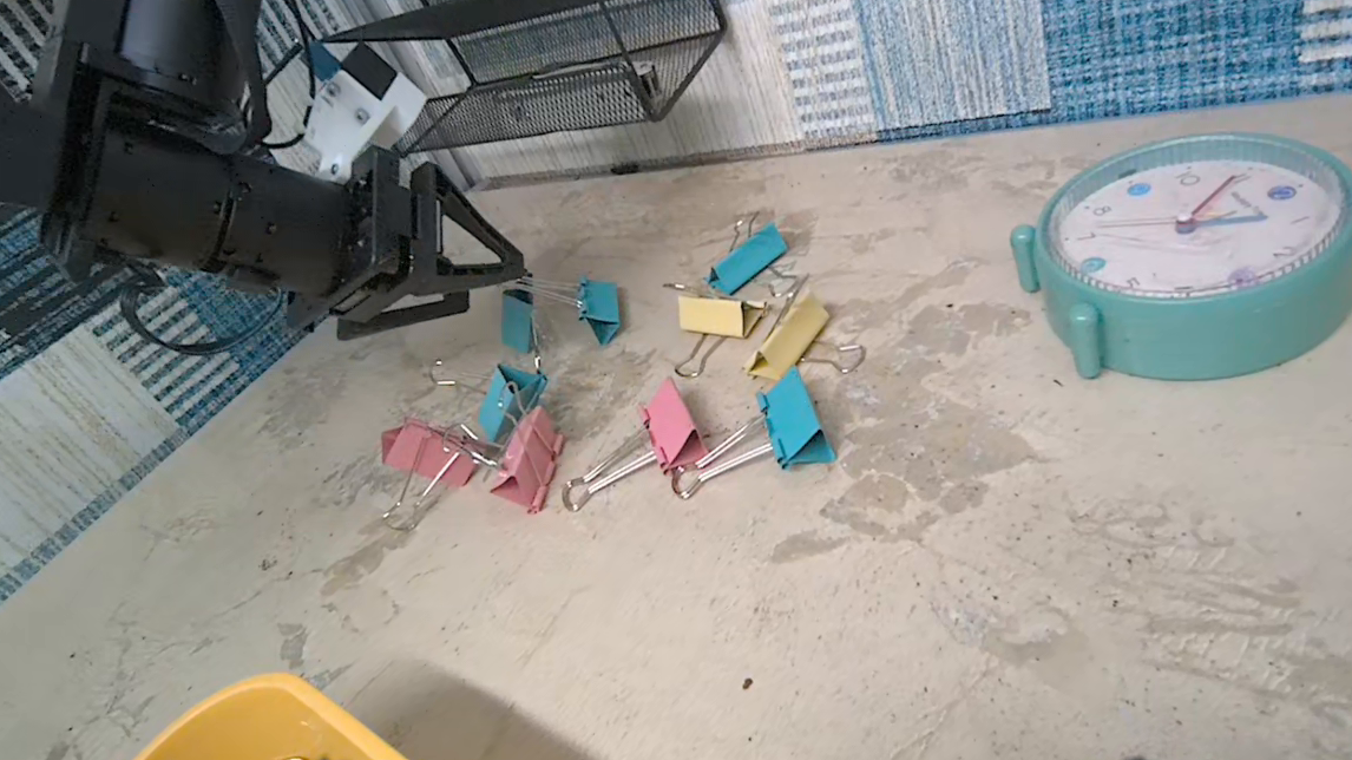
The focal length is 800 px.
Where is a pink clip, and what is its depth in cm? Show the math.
Position in the image: (527, 467)
Edges: (515, 502), (549, 415)
Apparent span = √((549 − 515)² + (502 − 415)²) = 93 px
Real span ≈ 4.9 cm
Depth = focal length × real span / apparent span = 800 × 4.9 / 93 = 42.2 cm
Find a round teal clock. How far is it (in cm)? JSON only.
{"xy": [1188, 256], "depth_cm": 33.8}
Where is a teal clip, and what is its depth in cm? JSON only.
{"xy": [763, 246], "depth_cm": 52.1}
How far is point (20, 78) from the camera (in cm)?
61.4
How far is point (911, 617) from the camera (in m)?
0.300
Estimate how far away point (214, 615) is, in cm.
46.6
